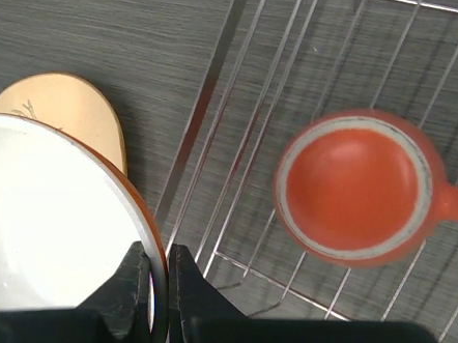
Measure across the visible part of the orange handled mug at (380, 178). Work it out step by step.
Real size ≈ 5.9 cm
Edge pixels: (360, 110), (404, 254)
Size in pixels = √((404 − 360)² + (254 − 110)²) = 151 px
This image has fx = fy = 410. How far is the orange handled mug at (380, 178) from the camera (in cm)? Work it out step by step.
Distance = focal length × real size / size in pixels = 410 × 5.9 / 151 = 16.0 cm
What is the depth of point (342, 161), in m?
0.16
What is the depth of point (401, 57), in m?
0.26
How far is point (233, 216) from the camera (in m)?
0.32
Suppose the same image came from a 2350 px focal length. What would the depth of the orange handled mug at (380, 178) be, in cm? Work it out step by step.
Distance = focal length × real size / size in pixels = 2350 × 5.9 / 151 = 91.8 cm
